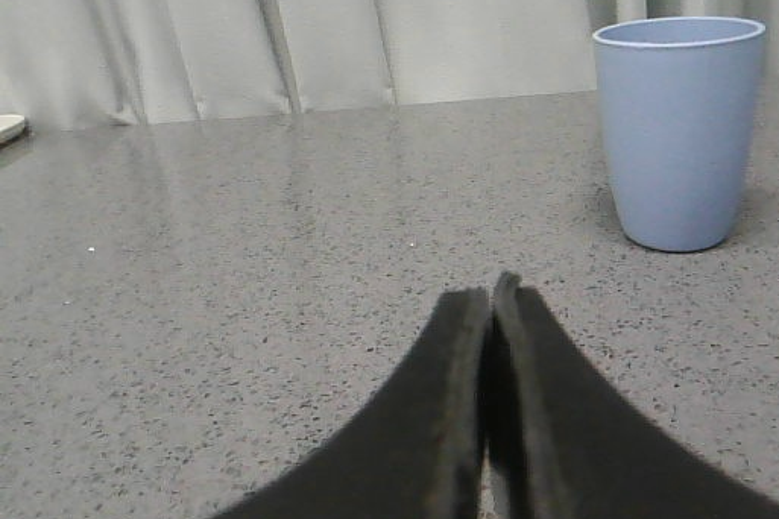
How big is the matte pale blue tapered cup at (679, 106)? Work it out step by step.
Real size ≈ 12.1 cm
Edges: (679, 17), (679, 251)
Size in the image = 251 - 17 = 234 px
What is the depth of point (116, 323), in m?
0.344
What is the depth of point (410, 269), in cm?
37.2
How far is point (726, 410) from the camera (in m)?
0.253
